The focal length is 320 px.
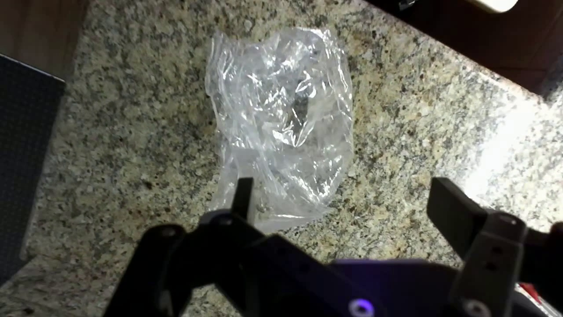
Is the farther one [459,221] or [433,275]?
[459,221]

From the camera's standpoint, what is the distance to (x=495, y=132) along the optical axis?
435 mm

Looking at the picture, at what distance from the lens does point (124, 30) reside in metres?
0.376

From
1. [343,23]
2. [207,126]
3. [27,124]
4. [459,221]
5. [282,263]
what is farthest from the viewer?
[27,124]

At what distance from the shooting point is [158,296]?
0.081 meters

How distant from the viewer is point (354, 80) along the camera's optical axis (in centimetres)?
40.5

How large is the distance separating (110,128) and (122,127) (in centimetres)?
1.4

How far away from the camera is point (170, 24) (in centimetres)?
37.7

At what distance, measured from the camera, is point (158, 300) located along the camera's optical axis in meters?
0.080

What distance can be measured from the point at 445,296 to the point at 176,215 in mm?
414

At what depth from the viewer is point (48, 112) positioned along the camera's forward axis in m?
1.252

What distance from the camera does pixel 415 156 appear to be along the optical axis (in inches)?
17.31

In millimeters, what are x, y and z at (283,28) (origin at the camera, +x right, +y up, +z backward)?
(0, 155, -384)

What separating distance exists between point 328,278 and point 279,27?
0.357 metres

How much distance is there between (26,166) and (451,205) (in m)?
1.608

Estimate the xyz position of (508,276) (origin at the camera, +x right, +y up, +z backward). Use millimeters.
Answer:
(56, -29, -81)

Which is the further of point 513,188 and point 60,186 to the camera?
point 513,188

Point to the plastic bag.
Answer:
[281, 128]
